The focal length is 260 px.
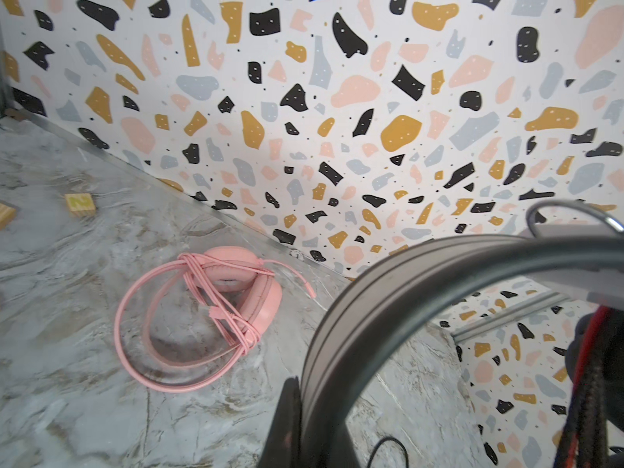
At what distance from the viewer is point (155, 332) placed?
37.2 cm

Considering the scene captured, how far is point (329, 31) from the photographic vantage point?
0.368 metres

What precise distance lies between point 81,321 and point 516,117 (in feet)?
2.261

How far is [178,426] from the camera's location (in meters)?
0.329

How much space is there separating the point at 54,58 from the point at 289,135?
0.361 meters

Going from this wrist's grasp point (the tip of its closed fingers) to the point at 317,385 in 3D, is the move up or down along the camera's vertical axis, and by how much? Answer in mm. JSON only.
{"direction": "up", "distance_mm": 19}

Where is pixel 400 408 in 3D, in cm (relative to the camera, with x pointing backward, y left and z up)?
(-54.7, -18.9, -35.0)

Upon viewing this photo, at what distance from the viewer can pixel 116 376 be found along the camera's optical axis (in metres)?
0.322

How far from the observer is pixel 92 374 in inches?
12.24

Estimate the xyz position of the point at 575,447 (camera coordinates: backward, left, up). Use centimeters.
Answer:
(-11.5, -12.1, -9.1)

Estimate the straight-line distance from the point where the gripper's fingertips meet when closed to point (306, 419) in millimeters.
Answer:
31

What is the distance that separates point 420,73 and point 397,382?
57.0 centimetres

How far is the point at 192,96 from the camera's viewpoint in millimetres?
433

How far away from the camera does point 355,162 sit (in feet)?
1.619

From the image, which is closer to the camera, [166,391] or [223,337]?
[166,391]

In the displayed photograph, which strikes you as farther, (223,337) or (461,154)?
(461,154)

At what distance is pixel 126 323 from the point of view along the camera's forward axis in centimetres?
35.9

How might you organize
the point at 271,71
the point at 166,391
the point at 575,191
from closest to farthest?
the point at 166,391
the point at 271,71
the point at 575,191

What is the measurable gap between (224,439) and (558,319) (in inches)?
32.83

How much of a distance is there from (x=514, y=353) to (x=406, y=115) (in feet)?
2.308

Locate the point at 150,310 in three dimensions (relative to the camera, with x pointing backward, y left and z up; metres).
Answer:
(-0.380, 0.236, -0.105)

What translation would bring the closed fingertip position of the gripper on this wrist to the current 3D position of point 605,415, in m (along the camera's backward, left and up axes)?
(-0.022, -0.132, -0.021)

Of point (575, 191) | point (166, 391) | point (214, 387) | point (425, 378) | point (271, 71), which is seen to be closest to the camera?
point (166, 391)

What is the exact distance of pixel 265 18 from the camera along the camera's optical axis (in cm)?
36.3

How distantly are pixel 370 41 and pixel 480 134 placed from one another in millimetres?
234

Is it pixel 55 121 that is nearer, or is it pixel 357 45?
pixel 357 45

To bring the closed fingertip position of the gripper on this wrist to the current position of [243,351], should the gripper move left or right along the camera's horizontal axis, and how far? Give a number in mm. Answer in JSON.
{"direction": "left", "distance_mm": 101}
